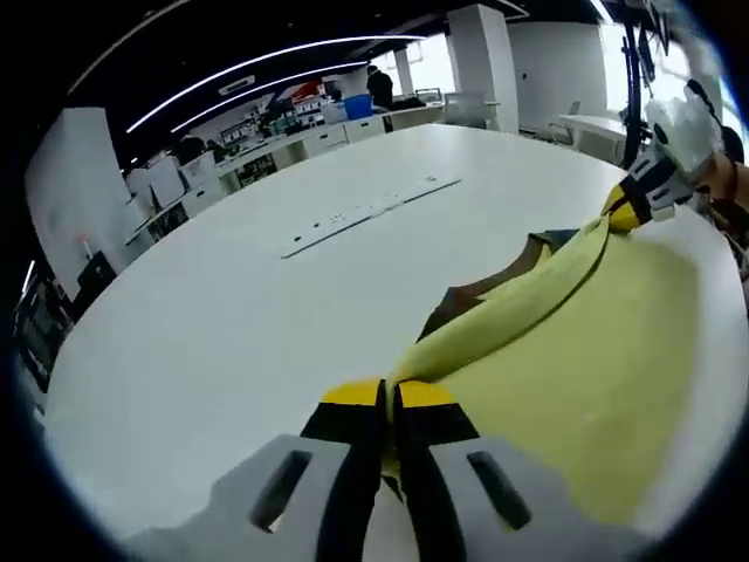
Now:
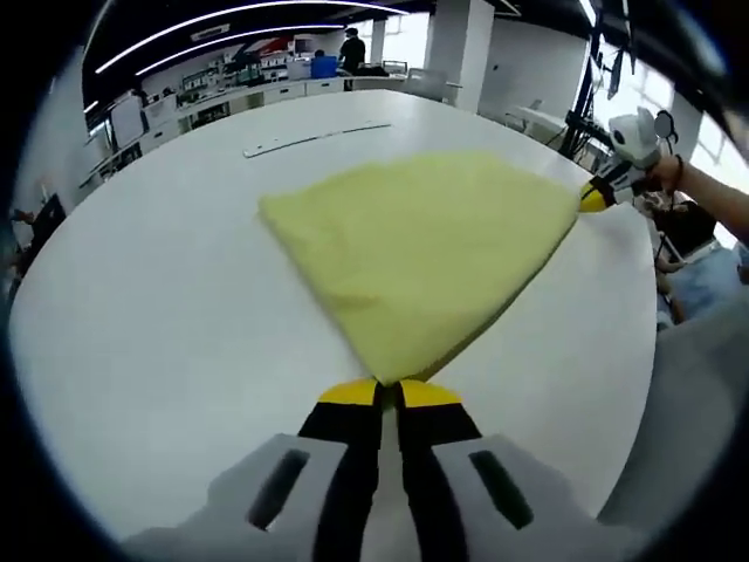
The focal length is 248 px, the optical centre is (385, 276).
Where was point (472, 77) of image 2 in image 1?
[505, 92]
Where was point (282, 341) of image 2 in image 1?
out of view
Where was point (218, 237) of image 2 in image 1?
[255, 427]
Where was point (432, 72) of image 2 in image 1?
[467, 93]
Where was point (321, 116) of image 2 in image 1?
[369, 175]
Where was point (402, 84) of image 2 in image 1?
[441, 112]
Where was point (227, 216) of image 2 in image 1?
[262, 386]
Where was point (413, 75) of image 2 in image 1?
[450, 100]
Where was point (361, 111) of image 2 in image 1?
[415, 161]
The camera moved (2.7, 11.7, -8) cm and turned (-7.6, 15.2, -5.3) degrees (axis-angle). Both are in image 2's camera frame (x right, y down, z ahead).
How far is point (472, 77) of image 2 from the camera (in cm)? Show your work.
Same point in image 1: (505, 92)
Lens distortion: too large to triangulate
Estimated depth ≈ 297.2 cm
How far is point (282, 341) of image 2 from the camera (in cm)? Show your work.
Same point in image 1: out of view, so can't triangulate
Estimated depth ≈ 13.7 cm
